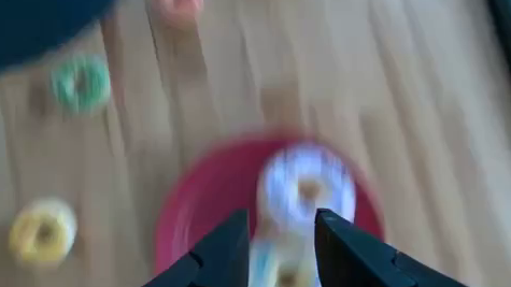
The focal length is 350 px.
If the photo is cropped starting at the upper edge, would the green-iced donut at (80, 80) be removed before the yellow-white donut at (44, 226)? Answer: yes
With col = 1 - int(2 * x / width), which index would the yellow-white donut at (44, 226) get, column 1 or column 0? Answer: column 1
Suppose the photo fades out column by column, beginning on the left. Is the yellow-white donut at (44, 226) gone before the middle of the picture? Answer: yes
